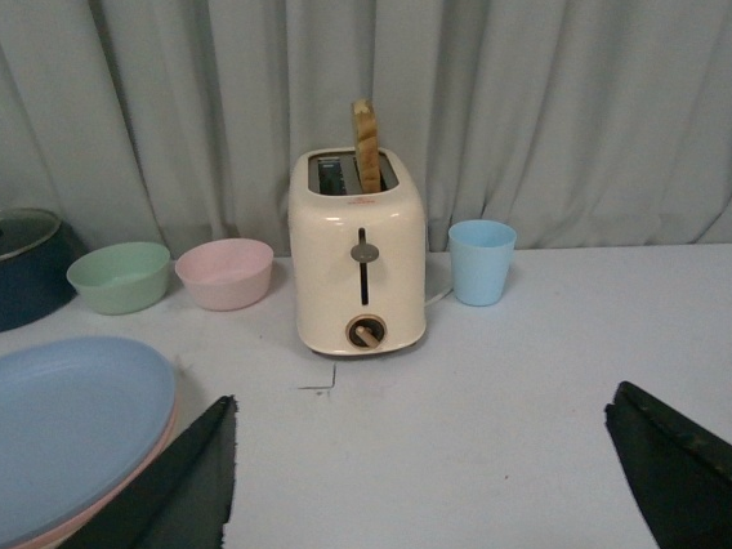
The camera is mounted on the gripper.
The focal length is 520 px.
which farther the surface at (13, 83) vs the surface at (529, 492) = surface at (13, 83)
the surface at (474, 282) camera depth (inches) = 23.3
the surface at (593, 309) distance from lens (inches) = 23.6
the surface at (522, 447) distance from lens (inches) = 16.5
range to the surface at (489, 174) (inches) = 26.0
the surface at (673, 508) depth value (inches) = 3.2
